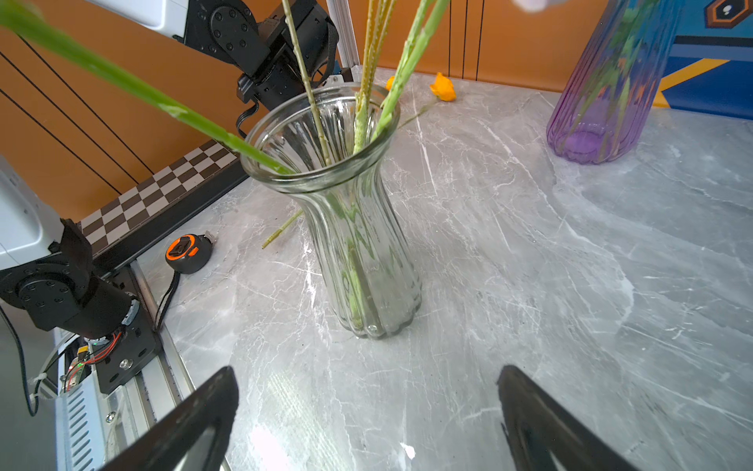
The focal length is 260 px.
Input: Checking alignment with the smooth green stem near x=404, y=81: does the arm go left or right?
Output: Hmm, right.
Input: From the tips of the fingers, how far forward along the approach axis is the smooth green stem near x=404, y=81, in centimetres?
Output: 6.8 centimetres.
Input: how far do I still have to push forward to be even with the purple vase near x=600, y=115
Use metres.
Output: The purple vase near x=600, y=115 is 0.298 metres ahead.
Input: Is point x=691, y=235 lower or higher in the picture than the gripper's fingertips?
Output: In the picture, point x=691, y=235 appears higher than the gripper's fingertips.
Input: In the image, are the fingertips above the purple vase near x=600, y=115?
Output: No.
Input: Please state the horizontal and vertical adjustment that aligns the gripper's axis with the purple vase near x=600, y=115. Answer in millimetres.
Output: It's 304 millimetres to the right and 55 millimetres up in the gripper's frame.
